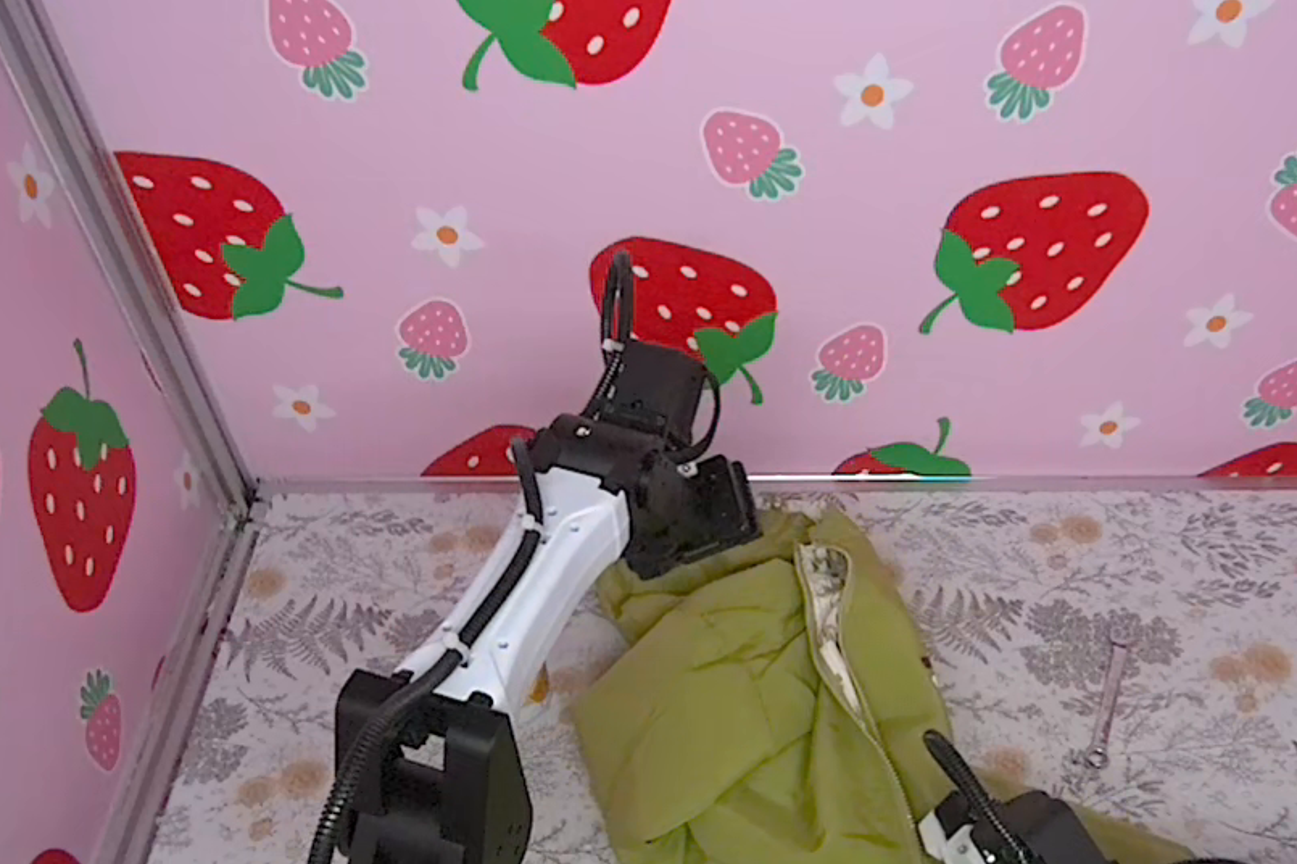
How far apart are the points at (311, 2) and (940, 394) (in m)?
0.65
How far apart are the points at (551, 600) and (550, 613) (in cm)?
0.9
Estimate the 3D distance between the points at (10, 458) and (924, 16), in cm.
78.4
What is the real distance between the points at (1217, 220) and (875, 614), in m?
0.47
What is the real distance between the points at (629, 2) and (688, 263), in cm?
23.8
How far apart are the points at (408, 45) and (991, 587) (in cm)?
70.5
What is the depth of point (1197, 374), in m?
1.18
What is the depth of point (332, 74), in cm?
93.9
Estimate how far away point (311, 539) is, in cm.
119.8
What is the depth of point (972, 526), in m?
1.21
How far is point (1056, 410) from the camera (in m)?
1.21
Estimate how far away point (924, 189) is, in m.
1.02
